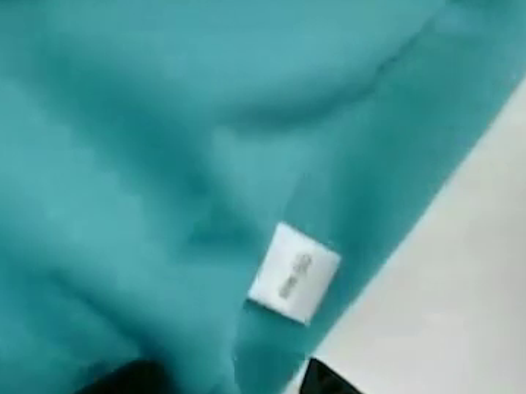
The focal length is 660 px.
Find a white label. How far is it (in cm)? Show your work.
Position in the image: (293, 273)
Opposite edges: (277, 312), (312, 238)
Size in the image = √((312 - 277)² + (312 - 238)²) = 82 px
Actual size ≈ 1.6 cm
Distance from the camera = focal length · actual size / size in the image = 660 · 1.6 / 82 = 12.9 cm
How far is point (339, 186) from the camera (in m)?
0.122
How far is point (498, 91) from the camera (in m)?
0.115
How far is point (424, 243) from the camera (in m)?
0.126
